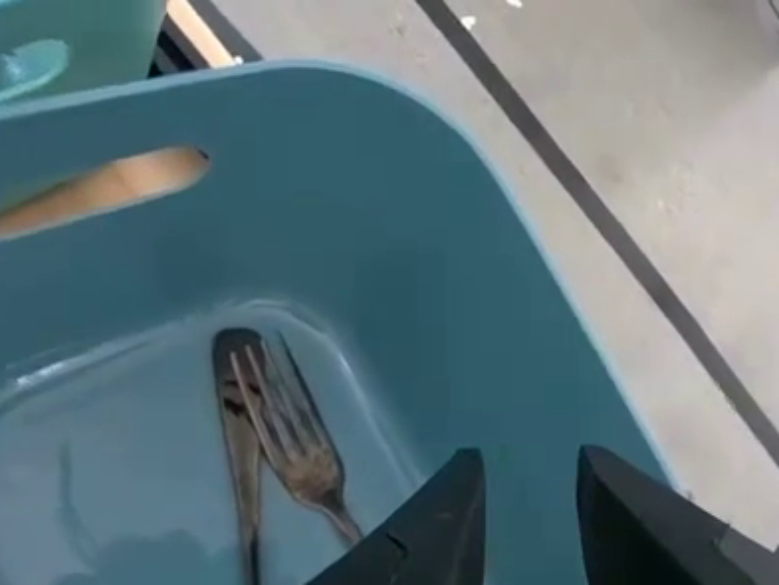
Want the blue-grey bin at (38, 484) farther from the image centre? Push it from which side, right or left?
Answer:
right
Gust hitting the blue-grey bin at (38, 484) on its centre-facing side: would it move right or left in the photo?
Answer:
left
